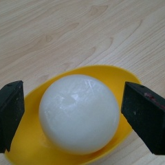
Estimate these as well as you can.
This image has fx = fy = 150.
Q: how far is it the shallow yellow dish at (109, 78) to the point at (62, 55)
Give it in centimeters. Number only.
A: 9.2
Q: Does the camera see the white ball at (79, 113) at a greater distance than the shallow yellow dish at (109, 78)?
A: no
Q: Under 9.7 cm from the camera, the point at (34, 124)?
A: no
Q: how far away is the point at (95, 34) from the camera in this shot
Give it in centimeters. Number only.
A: 24.2
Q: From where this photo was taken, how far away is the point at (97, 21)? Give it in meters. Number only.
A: 0.255
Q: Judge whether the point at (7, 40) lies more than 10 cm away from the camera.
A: yes
